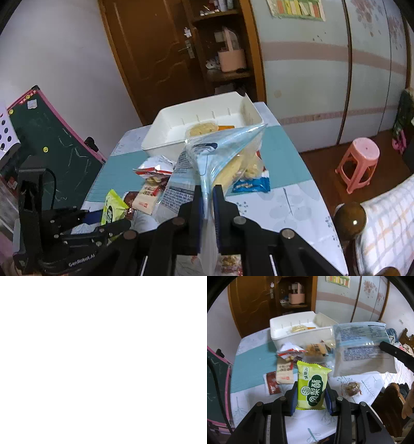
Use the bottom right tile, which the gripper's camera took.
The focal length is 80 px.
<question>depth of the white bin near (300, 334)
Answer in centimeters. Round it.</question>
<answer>28cm</answer>
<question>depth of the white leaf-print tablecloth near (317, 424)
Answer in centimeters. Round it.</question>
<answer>17cm</answer>
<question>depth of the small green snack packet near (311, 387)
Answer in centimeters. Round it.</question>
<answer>10cm</answer>
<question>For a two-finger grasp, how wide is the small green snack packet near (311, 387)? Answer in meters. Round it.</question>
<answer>0.04m</answer>
